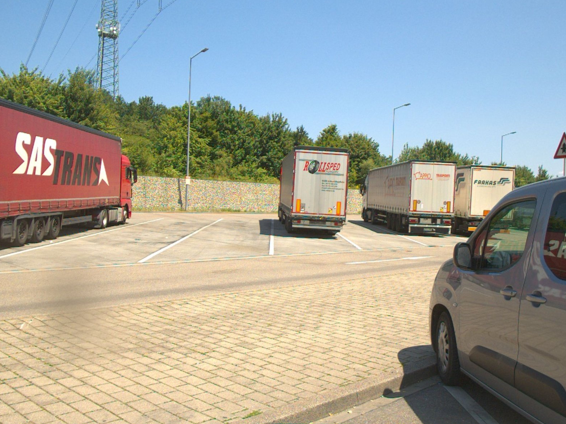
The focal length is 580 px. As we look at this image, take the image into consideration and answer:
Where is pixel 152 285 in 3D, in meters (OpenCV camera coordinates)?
(-2.42, 1.30, 10.74)

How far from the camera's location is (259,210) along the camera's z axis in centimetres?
5438

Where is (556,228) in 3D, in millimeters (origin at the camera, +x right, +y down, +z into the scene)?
(1703, 100, 3625)

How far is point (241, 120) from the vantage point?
57589 mm

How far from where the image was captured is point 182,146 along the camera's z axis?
167 feet

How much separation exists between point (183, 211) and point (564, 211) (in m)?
44.2

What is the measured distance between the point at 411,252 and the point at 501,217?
16.9 m

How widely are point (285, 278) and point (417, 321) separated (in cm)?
510

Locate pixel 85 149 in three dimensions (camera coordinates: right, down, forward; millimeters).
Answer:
(-7747, -2325, 22887)

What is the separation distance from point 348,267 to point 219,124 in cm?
4343

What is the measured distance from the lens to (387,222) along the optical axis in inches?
1492

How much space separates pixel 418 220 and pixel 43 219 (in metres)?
20.3

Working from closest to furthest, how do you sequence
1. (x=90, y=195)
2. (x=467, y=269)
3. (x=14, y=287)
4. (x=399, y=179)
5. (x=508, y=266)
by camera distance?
(x=508, y=266) < (x=467, y=269) < (x=14, y=287) < (x=90, y=195) < (x=399, y=179)

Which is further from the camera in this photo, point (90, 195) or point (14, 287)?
point (90, 195)

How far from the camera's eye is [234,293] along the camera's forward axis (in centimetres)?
900

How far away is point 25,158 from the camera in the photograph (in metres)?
17.4

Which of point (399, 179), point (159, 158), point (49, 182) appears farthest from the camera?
point (159, 158)

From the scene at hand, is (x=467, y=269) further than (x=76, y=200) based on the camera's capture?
No

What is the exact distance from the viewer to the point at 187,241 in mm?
22020

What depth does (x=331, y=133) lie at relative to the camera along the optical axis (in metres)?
70.2

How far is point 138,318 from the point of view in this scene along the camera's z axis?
7139 mm

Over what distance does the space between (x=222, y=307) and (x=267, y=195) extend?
47633 millimetres

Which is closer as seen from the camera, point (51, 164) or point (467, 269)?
point (467, 269)
